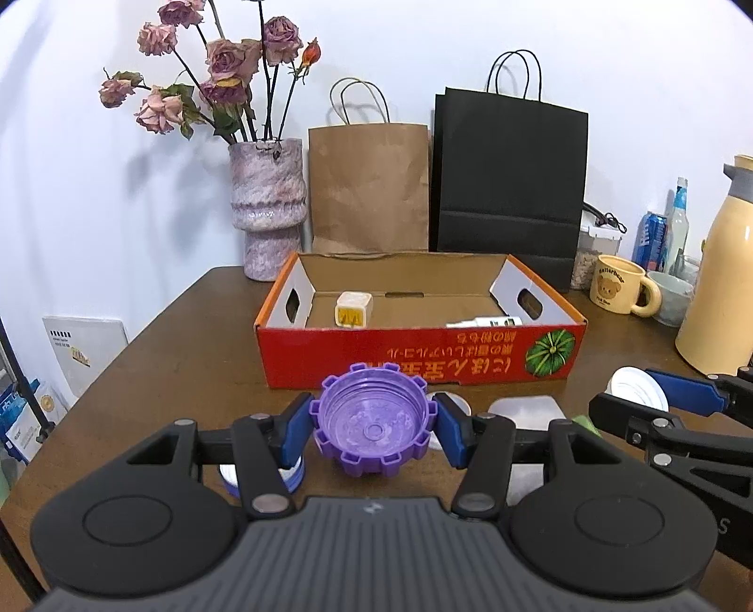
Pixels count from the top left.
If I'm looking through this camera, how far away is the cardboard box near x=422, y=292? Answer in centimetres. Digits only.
55.3
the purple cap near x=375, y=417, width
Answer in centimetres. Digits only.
4.9
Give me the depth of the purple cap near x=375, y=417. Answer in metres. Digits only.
0.149
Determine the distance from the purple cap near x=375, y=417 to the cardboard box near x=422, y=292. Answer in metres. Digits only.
0.419
